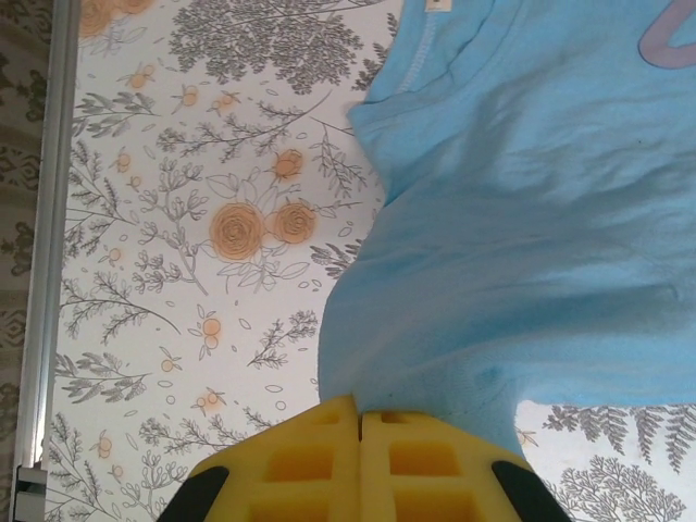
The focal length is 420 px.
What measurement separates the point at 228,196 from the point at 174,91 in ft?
0.30

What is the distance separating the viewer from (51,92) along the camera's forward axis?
0.34m

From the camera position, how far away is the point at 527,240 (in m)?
0.22

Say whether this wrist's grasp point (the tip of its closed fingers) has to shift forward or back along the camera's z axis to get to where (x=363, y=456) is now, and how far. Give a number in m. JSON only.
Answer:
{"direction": "back", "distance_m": 0.028}

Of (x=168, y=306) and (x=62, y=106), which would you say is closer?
(x=168, y=306)

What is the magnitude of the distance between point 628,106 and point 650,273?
0.09 m

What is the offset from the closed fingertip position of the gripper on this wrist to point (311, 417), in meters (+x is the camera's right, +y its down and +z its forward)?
(-0.009, -0.005, -0.014)

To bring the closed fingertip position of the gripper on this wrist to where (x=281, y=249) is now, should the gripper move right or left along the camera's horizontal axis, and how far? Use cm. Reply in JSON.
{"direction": "left", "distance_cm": 4.7}

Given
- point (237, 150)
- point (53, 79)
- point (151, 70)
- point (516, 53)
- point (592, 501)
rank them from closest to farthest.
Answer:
point (592, 501), point (516, 53), point (237, 150), point (151, 70), point (53, 79)

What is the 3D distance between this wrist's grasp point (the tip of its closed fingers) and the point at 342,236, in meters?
0.18

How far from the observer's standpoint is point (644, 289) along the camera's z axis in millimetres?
207

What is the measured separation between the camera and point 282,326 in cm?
27.0

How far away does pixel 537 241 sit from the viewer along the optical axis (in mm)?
216

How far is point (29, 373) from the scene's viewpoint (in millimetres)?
317

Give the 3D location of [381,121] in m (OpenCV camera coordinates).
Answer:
(0.018, -0.086, 0.258)

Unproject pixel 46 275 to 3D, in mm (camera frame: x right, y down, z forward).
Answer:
(-231, 11, 317)

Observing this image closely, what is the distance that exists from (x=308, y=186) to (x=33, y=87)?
12.05 inches

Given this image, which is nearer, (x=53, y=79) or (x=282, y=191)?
(x=282, y=191)

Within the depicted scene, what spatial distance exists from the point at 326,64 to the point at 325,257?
0.13 m

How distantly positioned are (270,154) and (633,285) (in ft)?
0.73

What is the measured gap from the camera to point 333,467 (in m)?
0.06

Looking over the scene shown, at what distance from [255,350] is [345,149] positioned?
0.14 metres

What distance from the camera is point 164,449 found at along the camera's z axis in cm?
28.2

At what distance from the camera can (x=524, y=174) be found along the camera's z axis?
0.23m

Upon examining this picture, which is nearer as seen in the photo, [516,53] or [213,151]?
[516,53]

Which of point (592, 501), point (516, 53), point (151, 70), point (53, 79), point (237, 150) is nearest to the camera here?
point (592, 501)

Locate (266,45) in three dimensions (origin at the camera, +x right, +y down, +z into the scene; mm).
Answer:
(-58, -149, 289)
